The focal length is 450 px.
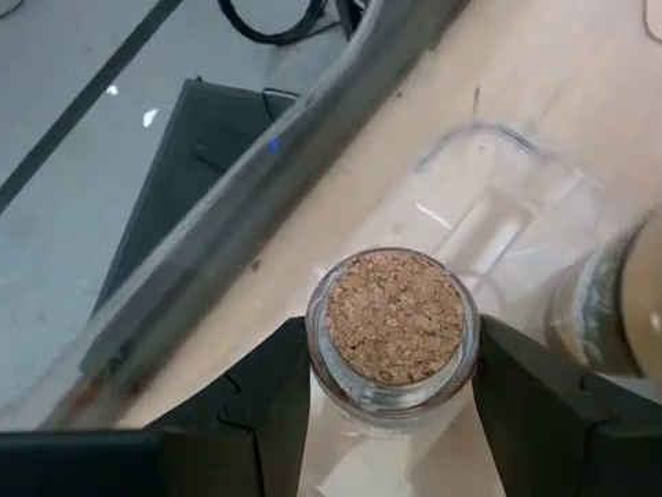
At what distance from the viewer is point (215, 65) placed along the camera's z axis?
126.0cm

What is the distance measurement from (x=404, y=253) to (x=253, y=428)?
4.8 cm

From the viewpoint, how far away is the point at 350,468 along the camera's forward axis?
0.572 feet

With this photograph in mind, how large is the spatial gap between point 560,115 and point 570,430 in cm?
16.2

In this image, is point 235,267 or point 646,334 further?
point 235,267

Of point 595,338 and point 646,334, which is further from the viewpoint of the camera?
point 595,338

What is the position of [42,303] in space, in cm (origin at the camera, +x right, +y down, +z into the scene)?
(-79.3, 15.0, 123.9)

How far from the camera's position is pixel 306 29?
3.939 ft

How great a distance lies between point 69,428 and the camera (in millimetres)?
190

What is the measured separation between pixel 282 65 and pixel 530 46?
1107 millimetres

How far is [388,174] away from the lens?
0.198 meters

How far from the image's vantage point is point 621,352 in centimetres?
8.8

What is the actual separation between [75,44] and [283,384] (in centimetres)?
169.5

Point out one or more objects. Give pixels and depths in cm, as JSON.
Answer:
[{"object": "cork stopper", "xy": [397, 325], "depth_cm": 8.6}]

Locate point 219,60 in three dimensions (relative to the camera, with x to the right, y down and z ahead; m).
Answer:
(-0.310, -0.527, 1.259)

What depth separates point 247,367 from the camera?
7.8cm

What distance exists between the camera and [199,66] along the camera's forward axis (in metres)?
1.273

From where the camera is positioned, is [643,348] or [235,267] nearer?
[643,348]
